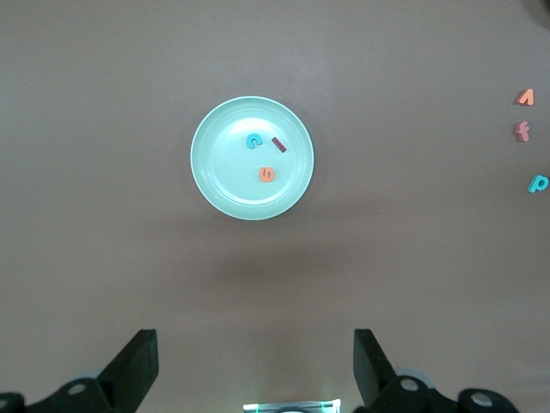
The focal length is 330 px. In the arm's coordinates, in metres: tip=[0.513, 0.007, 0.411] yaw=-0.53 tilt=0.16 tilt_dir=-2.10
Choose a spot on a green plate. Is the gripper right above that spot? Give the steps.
Green plate: pixel (229, 157)
Going straight down, the gripper lands at: (270, 186)
Error right in the picture: about -0.067 m
Error up in the picture: about 0.051 m
Picture right, in the arm's axes = (cos(yaw), sin(yaw)) = (cos(-0.53), sin(-0.53)) = (0.863, -0.506)
Picture up, in the arm's axes = (-sin(yaw), cos(yaw)) = (0.506, 0.863)
Move = error right * picture right + error up * picture up = -0.067 * (0.863, -0.506) + 0.051 * (0.506, 0.863) = (-0.032, 0.078) m
Goal = tip + move = (0.513, 0.007) + (-0.032, 0.078) = (0.481, 0.085) m
Length of the move = sqrt((-0.032)^2 + 0.078^2) = 0.084 m
Lined up (within 0.02 m)? 0.084 >= 0.02, so no
